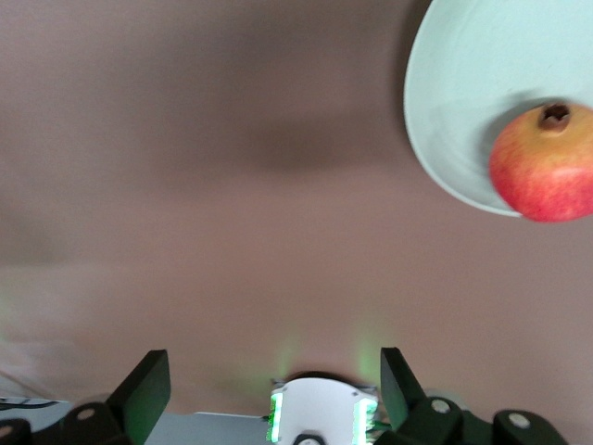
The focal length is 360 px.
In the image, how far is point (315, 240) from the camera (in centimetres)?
38.8

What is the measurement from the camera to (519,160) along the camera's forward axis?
0.24 m

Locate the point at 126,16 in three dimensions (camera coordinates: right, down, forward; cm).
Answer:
(-12.6, -15.2, 25.9)

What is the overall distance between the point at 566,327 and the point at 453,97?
1.118 feet

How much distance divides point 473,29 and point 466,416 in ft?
0.75

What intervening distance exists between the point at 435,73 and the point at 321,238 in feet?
0.64

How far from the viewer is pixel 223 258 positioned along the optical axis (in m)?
0.43

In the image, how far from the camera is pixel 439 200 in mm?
328

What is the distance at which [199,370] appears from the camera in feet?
2.21

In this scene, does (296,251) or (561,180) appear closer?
(561,180)

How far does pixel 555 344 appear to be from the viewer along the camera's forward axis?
0.45 meters

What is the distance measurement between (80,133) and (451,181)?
0.34m

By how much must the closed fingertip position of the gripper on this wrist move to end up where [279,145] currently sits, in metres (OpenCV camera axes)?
(-0.006, -0.129, 0.150)

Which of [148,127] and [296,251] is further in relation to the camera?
[296,251]

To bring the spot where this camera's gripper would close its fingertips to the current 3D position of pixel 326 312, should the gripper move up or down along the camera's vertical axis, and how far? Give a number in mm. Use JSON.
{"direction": "down", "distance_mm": 59}

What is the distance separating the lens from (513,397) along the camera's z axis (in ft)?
1.83

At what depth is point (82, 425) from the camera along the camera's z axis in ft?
0.32

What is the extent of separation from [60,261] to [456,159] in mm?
512

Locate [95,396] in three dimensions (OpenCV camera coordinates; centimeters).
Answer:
(-50.6, 43.0, 88.7)

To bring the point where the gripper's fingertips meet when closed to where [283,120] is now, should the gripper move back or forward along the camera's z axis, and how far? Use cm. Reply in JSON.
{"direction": "forward", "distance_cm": 13.4}

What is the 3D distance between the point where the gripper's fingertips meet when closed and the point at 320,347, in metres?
0.40

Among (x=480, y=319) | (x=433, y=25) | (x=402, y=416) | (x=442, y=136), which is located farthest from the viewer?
(x=480, y=319)

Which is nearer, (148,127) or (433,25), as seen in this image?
(433,25)

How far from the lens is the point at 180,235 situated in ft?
1.37

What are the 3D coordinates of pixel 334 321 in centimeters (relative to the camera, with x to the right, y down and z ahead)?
(5.0, 13.3, 48.9)

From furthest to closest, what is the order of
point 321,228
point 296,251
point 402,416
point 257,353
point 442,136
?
point 257,353
point 296,251
point 321,228
point 442,136
point 402,416

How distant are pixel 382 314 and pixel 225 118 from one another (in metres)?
0.31
